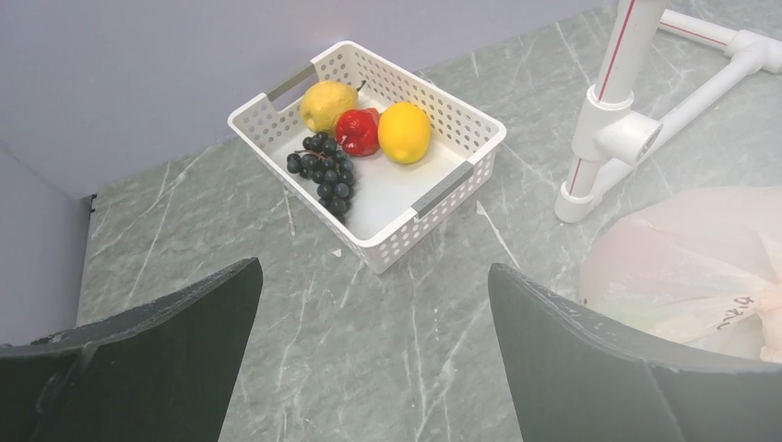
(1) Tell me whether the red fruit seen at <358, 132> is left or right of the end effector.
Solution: Left.
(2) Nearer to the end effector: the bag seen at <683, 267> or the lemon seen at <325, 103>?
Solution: The bag.
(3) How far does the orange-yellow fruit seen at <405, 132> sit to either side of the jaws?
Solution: 22 millimetres right.
